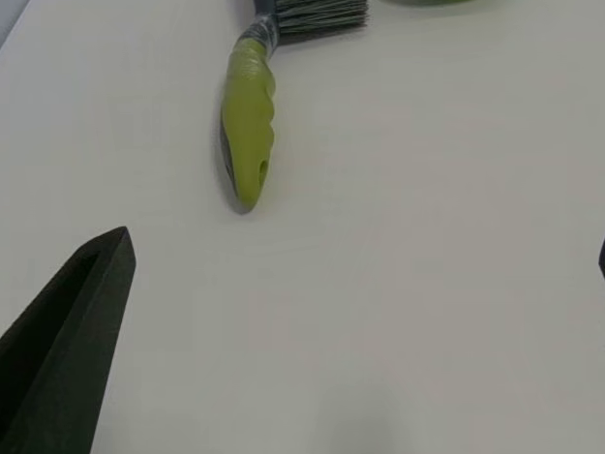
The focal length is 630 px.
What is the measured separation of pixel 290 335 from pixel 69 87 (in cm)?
27.3

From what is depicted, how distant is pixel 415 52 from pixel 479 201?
140mm

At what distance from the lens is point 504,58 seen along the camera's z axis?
1.271 ft

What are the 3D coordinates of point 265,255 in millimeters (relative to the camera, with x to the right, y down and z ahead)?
(-18, 14, 308)

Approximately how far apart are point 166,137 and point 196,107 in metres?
0.03

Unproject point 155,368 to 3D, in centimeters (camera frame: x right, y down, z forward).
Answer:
(-6.4, 6.2, 27.2)

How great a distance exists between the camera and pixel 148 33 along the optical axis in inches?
18.88

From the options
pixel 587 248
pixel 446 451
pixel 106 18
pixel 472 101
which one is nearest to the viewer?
pixel 446 451

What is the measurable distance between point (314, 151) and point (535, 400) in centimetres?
18.4

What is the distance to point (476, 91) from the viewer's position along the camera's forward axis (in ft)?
1.22

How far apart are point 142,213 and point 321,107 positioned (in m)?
0.12

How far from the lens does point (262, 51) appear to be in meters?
0.38

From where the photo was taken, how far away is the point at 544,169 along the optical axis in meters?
0.32

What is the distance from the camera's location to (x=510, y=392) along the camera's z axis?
23.6cm

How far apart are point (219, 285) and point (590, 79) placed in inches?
9.60

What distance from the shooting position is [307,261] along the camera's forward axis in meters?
0.30

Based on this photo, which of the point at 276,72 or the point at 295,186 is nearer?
the point at 295,186

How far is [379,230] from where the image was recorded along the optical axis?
0.31m

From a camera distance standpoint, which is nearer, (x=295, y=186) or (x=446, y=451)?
(x=446, y=451)

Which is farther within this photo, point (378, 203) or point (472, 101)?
point (472, 101)

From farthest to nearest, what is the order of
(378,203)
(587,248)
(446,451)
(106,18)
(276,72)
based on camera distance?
1. (106,18)
2. (276,72)
3. (378,203)
4. (587,248)
5. (446,451)

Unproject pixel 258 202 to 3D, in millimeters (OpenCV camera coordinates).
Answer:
(-22, -12, 334)

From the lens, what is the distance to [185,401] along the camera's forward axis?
25.8cm
